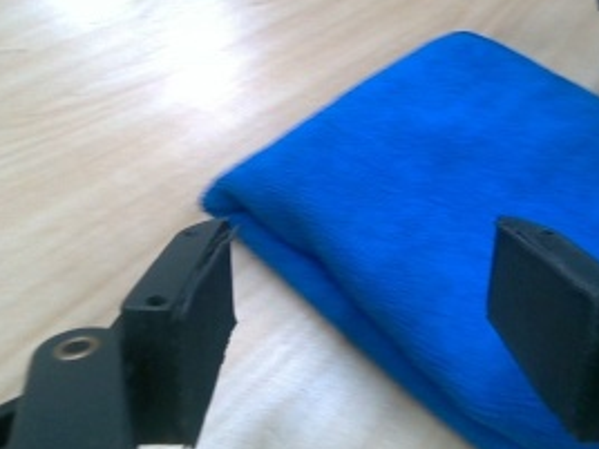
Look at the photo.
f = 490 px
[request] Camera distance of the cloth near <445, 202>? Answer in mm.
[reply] Close to 164 mm.
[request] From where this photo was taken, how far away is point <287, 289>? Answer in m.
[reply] 0.172 m, roughly.
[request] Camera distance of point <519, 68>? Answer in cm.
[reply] Looks like 20.4 cm.
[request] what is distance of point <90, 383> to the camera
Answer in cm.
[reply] Looks like 6.0 cm.
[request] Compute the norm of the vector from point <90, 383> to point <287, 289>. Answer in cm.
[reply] Best guess: 11.4 cm.
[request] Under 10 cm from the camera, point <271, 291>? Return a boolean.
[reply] False
